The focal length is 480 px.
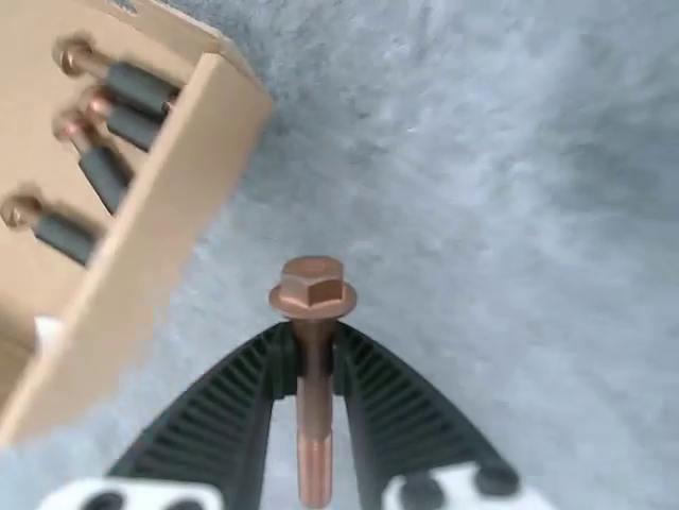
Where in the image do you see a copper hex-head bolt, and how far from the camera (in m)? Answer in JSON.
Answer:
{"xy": [311, 302], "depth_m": 0.105}

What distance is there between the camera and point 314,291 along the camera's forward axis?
104 mm

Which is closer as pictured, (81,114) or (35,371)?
(35,371)

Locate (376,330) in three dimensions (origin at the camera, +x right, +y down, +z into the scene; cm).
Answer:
(1.9, 3.7, 23.4)

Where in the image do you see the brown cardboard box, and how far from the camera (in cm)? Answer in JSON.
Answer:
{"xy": [159, 223], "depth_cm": 20.1}

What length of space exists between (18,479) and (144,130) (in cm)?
21.1

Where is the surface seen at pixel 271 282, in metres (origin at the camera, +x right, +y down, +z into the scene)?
(-0.034, 0.014, 0.243)

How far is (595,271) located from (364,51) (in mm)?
148

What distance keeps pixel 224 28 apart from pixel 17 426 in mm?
206

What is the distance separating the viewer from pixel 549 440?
0.22 m

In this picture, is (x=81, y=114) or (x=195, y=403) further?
(x=81, y=114)

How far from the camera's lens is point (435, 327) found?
0.23 metres

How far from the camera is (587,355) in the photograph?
218 mm

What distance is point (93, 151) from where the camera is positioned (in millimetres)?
240

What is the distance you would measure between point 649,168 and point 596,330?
7.5 centimetres

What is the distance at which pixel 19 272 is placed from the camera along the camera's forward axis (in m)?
0.27

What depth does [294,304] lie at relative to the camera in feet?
0.35

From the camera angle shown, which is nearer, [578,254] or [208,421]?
[208,421]

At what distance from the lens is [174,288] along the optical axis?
0.827 feet
